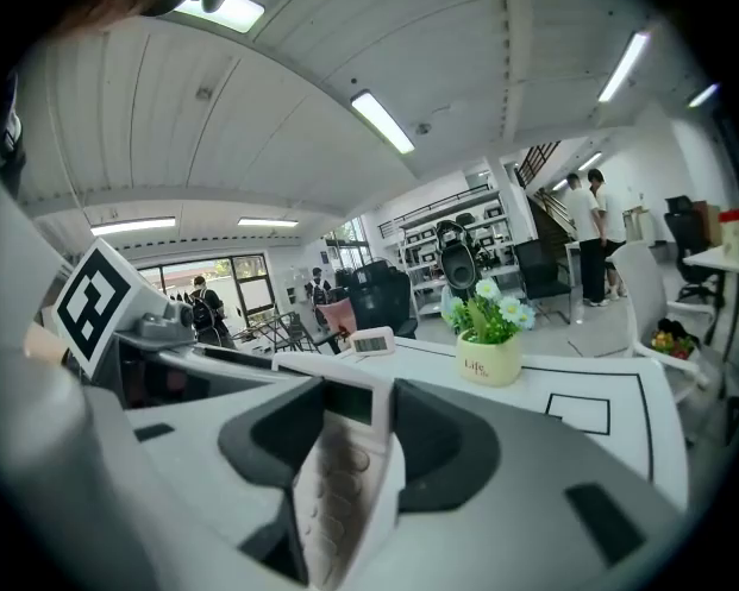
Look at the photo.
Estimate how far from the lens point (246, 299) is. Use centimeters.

roughly 396.9 centimeters

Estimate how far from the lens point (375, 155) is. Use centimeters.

roughly 231.6 centimeters

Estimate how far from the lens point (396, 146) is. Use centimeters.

roughly 182.0 centimeters

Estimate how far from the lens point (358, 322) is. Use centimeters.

roughly 138.4 centimeters

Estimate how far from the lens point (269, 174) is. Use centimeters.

roughly 206.0 centimeters

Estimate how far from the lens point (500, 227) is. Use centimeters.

roughly 272.8 centimeters

